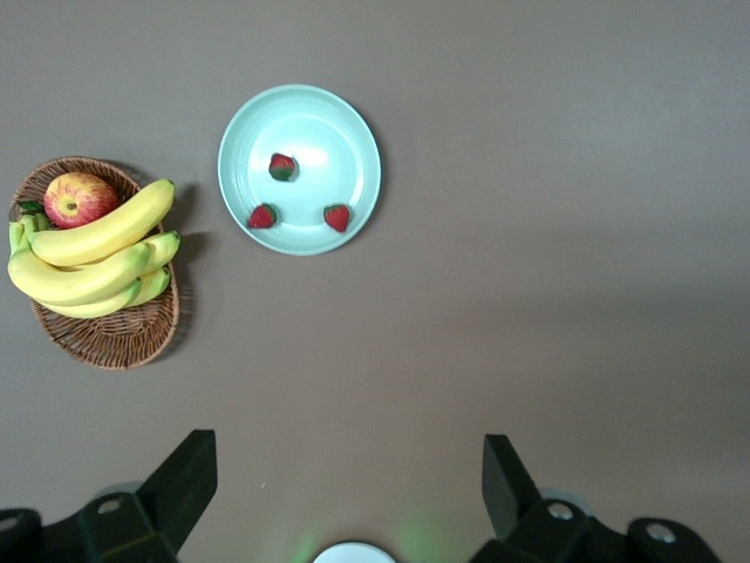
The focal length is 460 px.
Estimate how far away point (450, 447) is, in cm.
64.4
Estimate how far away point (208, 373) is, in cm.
64.1
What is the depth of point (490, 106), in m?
0.54
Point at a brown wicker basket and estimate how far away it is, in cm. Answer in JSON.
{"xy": [125, 339], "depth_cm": 62.3}
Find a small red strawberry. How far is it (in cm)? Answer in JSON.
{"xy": [336, 214], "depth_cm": 55.1}
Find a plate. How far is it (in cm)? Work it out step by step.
Position in the image: (300, 122)
Opposite edges: (299, 85), (299, 255)
Size in pixels = 255 − 85 = 170 px
Real size ≈ 19.9 cm
Distance from the camera = focal length × real size / size in pixels = 460 × 19.9 / 170 = 53.8 cm
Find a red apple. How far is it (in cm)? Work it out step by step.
Position in the image: (79, 198)
Opposite edges: (47, 213), (106, 183)
Size in pixels = √((106 − 47)² + (213 − 183)²) = 66 px
Real size ≈ 7.4 cm
Distance from the camera = focal length × real size / size in pixels = 460 × 7.4 / 66 = 51.6 cm
